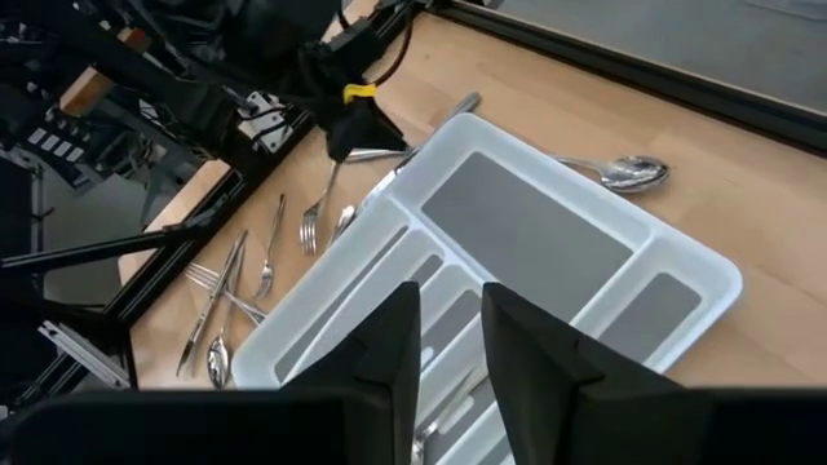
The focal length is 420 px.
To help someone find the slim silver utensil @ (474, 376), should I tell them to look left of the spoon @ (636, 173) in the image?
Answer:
Yes.
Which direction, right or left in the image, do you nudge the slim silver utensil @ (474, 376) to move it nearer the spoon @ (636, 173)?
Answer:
Right.
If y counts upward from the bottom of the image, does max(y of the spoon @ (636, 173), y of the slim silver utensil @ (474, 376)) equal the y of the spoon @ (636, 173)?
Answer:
Yes.
